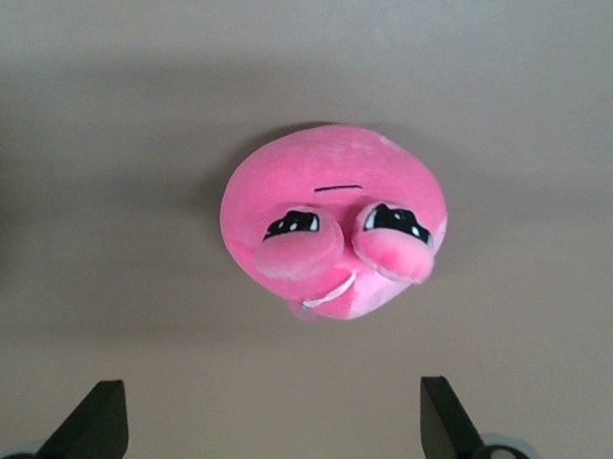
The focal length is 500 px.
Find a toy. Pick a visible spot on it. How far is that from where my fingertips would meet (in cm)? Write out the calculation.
Where the fingertips would meet: pixel (274, 387), depth ~ 16.4 cm
Toy: pixel (334, 215), depth ~ 34.2 cm
Forward = object depth - fingertip depth = 34.2 - 16.4 = 17.8 cm
Right of the fingertips ~ 2.9 cm
Down from the fingertips ~ -5.3 cm
Straight-line distance = sqrt(forward**2 + right**2 + down**2) = sqrt(17.8**2 + 2.9**2 + (-5.3)**2) = 18.8 cm
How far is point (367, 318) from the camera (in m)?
0.535
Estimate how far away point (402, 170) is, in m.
0.384
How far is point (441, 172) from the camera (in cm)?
48.1
